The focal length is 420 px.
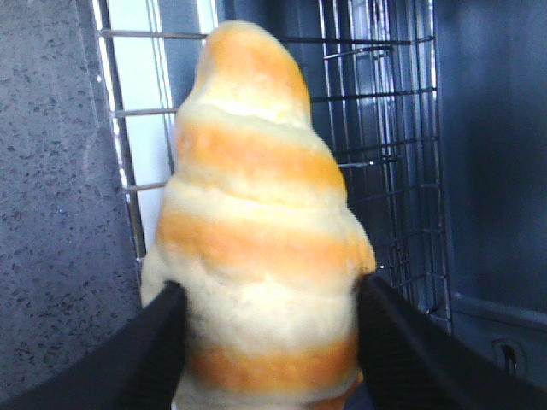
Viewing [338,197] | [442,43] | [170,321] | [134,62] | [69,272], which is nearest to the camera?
[170,321]

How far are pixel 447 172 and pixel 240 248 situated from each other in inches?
9.00

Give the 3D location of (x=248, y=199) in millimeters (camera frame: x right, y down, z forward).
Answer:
(-7, 1, 106)

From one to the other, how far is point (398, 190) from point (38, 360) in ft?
0.757

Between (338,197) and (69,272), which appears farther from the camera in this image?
(69,272)

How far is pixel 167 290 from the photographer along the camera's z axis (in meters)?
0.104

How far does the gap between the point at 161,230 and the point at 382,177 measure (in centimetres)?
20.2

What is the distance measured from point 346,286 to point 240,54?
0.231 ft

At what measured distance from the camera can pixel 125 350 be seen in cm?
7.9

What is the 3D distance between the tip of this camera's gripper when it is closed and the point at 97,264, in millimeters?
111

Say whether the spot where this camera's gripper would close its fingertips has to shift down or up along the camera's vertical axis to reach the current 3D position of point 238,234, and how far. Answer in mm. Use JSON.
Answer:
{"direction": "up", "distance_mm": 22}

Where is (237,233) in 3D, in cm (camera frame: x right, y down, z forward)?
(-1.0, 0.9, 10.1)

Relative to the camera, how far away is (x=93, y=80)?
0.617 ft

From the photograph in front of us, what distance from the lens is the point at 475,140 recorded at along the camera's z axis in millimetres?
278

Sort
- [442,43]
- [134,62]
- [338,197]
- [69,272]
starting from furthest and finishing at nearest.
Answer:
[442,43]
[69,272]
[134,62]
[338,197]

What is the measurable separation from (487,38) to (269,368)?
0.842ft

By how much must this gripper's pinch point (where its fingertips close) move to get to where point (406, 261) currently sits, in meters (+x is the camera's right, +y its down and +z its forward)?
(0.092, 0.016, 0.184)

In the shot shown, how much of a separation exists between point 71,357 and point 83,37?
14.1 centimetres

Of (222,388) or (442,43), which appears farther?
(442,43)

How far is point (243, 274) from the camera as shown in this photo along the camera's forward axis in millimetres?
100

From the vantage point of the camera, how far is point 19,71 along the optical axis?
169 mm

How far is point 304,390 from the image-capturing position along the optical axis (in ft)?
0.327

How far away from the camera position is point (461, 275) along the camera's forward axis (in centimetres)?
29.7

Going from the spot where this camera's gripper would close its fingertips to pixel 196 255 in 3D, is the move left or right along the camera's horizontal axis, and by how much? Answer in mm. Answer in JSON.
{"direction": "left", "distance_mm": 21}

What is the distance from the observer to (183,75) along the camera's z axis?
173mm

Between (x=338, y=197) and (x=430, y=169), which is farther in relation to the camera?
(x=430, y=169)

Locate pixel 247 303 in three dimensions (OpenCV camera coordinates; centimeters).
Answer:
(-0.7, 2.6, 9.9)
